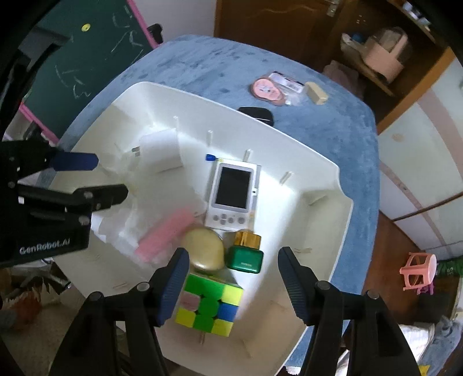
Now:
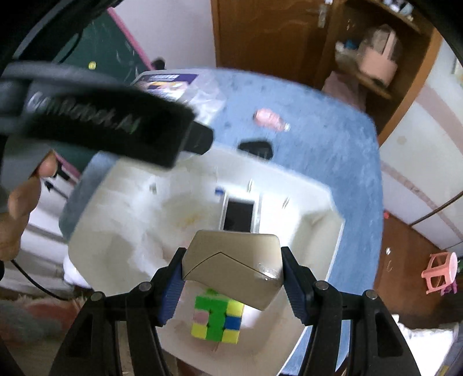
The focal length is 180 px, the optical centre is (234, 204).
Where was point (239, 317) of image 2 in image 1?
[235, 307]
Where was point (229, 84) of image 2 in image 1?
[230, 53]
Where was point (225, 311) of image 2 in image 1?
[220, 298]
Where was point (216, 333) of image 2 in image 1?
[206, 323]
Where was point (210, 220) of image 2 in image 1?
[200, 189]
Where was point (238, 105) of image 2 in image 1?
[238, 73]
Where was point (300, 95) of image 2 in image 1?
[303, 73]
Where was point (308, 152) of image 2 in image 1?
[309, 129]
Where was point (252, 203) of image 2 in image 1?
[249, 171]
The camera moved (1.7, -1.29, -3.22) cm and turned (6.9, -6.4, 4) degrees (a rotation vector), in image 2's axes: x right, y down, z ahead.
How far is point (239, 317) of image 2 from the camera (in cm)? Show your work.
Same point in image 1: (235, 307)
Lens distortion: too large to triangulate
Estimated depth ≈ 16.8 cm
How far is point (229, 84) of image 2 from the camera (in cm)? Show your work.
Same point in image 1: (230, 53)
Lens distortion: too large to triangulate
Estimated depth ≈ 42.4 cm
